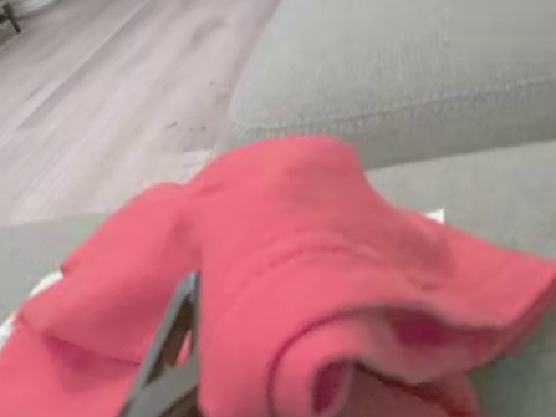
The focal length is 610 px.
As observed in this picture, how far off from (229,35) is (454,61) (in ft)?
4.757

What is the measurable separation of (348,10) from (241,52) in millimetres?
1140

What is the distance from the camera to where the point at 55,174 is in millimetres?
1353

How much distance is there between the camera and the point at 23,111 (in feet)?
5.983

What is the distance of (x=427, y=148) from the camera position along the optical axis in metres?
0.429

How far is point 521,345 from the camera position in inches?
7.03

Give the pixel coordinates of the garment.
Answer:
[296, 279]

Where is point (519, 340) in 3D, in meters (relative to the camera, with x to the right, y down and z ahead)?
(0.068, 0.038, 0.178)

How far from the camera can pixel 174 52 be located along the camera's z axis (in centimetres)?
182.0

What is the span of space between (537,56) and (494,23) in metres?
0.046

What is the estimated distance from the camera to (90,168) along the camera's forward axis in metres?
1.329

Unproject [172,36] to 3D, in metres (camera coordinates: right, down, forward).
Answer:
(-0.341, -0.546, 1.965)

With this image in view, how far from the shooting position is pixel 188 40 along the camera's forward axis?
1888mm

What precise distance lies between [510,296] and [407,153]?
285 mm

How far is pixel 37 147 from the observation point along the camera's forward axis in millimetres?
1533
